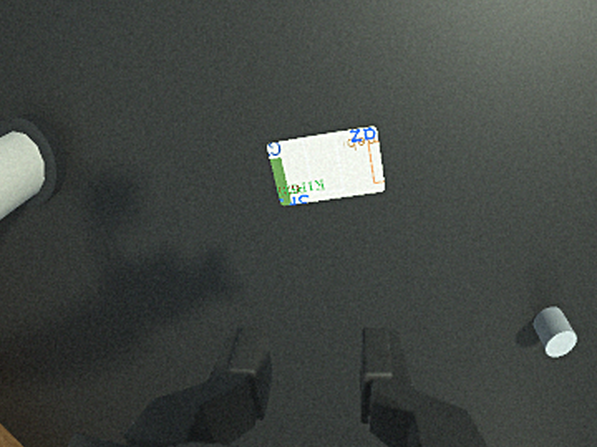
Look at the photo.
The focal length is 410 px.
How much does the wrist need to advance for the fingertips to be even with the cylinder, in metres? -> 0.177 m
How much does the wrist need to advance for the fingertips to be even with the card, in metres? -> 0.211 m
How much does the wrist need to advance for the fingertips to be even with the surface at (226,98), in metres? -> 0.212 m
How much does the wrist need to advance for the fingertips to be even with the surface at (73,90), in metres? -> 0.214 m
